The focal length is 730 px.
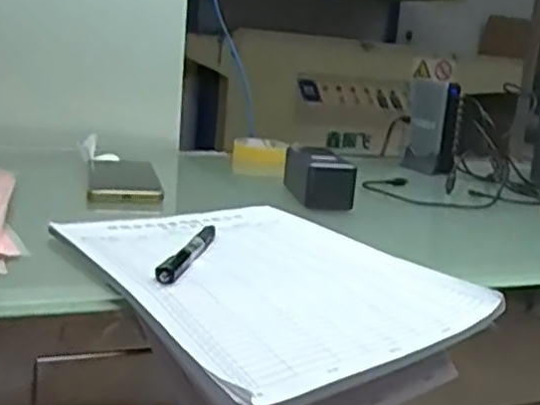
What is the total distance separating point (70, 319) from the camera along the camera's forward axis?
48.3 centimetres

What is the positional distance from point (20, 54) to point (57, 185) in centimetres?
24.7

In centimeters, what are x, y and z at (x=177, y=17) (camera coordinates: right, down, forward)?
(-13.2, -26.4, 105.2)

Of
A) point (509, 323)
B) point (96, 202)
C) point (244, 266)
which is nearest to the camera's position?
point (244, 266)

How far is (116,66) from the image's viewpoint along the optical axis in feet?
3.496

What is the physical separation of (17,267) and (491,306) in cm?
33.1

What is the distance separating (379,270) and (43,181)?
0.712 metres

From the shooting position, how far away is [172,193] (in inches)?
42.16

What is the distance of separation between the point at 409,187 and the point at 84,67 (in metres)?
0.480

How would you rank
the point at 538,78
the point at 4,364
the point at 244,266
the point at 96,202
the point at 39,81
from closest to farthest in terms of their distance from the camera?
the point at 4,364, the point at 244,266, the point at 96,202, the point at 39,81, the point at 538,78

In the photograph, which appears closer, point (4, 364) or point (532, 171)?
point (4, 364)

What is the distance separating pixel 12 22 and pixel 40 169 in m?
0.248

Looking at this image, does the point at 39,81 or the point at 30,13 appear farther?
the point at 39,81

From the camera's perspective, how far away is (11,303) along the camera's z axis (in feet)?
1.539

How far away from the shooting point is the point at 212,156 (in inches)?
42.67

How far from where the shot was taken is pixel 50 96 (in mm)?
1038

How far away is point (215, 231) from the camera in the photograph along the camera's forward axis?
2.018 ft

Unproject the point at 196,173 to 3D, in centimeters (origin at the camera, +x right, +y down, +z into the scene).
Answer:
(-10.8, -4.2, 107.5)

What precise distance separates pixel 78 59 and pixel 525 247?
0.638 m

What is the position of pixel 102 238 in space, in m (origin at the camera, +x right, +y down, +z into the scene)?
(-0.132, 0.028, 0.582)

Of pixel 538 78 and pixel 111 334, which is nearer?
pixel 111 334

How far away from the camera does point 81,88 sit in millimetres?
1049

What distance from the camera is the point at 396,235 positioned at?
2.642 ft
